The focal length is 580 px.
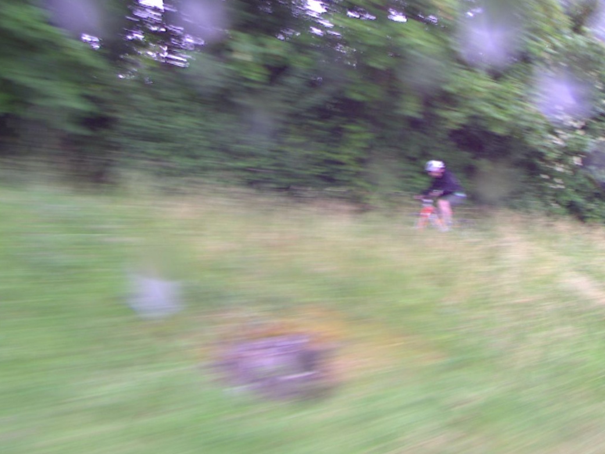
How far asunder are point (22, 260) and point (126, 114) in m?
5.32

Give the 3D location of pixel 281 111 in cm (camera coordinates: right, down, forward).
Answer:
(-37, -200, 1039)

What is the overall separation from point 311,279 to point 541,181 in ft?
33.5

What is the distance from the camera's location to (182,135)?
9.94 m

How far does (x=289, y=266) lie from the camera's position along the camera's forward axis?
6.40 m

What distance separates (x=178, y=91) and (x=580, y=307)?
7738mm

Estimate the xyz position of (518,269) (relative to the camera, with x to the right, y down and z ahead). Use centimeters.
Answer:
(294, 56, 773)

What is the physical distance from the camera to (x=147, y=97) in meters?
10.1

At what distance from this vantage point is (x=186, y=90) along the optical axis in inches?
416

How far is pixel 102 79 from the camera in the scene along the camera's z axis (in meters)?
9.74

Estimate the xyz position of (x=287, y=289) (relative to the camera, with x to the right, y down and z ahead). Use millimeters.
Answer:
(-152, 618, 5935)

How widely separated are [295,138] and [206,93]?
1.81 metres

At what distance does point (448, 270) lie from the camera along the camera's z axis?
7.33 m

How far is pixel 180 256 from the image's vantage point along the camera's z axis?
5801 millimetres

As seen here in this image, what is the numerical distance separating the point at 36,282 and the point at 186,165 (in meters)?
5.23

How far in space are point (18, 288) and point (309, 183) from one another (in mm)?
7352

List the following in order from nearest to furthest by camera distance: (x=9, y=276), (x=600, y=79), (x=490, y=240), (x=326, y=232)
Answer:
(x=9, y=276), (x=326, y=232), (x=490, y=240), (x=600, y=79)

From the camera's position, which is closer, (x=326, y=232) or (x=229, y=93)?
(x=326, y=232)

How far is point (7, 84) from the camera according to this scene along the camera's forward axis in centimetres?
939

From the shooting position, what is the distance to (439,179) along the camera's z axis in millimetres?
10795

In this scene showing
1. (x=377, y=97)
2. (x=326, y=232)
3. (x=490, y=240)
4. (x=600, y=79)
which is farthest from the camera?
(x=600, y=79)

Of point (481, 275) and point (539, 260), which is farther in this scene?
point (539, 260)
